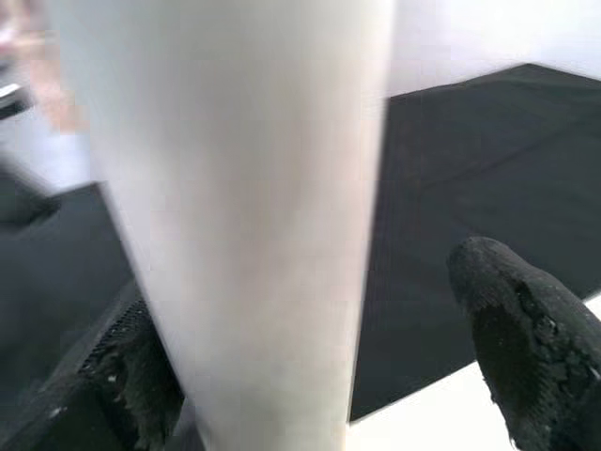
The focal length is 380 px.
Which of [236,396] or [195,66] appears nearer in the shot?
[195,66]

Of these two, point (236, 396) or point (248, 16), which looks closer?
point (248, 16)

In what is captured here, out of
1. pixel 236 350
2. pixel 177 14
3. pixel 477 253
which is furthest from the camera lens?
pixel 477 253

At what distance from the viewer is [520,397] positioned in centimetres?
6.7

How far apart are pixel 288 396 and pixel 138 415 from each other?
0.026 metres

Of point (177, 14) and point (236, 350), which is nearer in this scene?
point (177, 14)

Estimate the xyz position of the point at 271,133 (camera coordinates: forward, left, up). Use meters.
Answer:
(0.048, 0.004, 0.011)

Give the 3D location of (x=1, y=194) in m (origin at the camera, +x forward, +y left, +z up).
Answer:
(0.140, 0.110, 0.011)

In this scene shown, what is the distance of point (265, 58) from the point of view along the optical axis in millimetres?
45

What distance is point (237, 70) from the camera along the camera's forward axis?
4.5cm

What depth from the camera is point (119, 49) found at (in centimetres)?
4.3

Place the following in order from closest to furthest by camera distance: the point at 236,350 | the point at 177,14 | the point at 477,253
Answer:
the point at 177,14 → the point at 236,350 → the point at 477,253

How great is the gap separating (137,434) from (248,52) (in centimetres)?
6.3

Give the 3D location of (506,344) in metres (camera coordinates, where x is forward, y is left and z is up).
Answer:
(0.070, -0.039, -0.023)

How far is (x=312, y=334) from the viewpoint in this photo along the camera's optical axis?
0.061 m

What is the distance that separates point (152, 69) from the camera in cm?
4.4

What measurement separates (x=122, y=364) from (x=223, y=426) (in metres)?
0.022

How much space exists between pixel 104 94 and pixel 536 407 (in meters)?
0.081

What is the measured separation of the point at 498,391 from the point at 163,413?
0.204ft

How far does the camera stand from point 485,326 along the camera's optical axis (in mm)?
77

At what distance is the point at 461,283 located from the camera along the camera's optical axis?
87 mm

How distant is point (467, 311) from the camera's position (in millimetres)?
84
